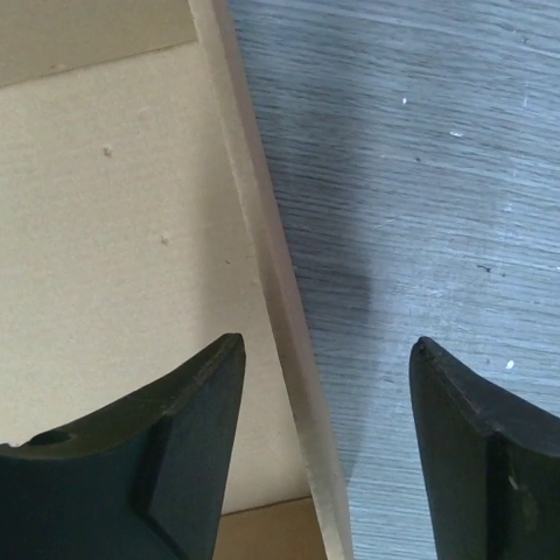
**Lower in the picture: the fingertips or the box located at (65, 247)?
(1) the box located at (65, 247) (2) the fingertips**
(2)

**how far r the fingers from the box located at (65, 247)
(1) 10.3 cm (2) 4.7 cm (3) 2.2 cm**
(1)

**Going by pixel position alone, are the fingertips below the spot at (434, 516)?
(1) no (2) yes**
(1)

